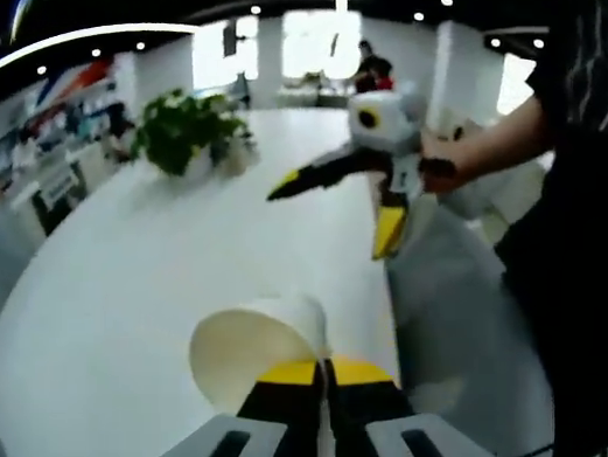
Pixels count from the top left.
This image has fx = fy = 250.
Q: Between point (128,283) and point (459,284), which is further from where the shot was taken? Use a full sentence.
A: Of point (459,284) and point (128,283), the more remote from the camera is point (128,283).
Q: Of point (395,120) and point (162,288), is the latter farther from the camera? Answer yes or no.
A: yes
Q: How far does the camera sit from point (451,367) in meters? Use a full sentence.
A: The picture puts point (451,367) at a depth of 0.251 metres.
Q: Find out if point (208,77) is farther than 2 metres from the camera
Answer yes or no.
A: yes
